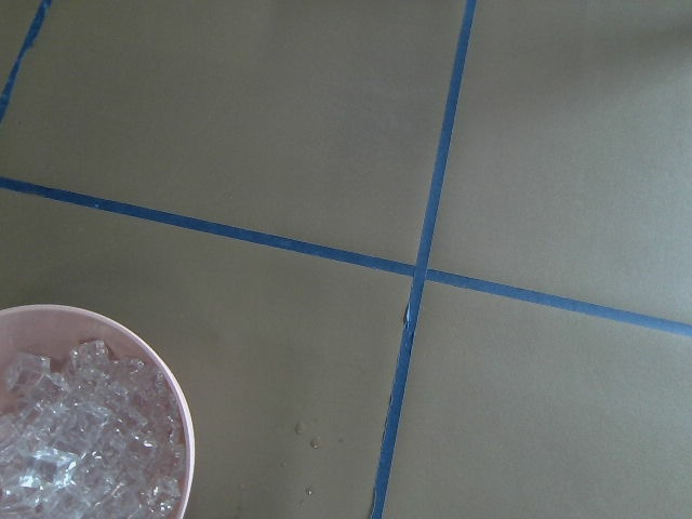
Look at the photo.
Say how far the point at 257,479 is from the point at 574,463. I need it in millimetres. -> 258 mm.
Camera distance of the point at 636,41? I need it in millimetres. -> 499 mm.
The point at 12,353 and the point at 513,315: which is further from the camera? -> The point at 513,315.
i need the depth for the point at 257,479
I need it in millimetres. -> 396 mm.
How far is the point at 551,374 from where the picture was taken? I need it in millimetres. -> 424 mm.
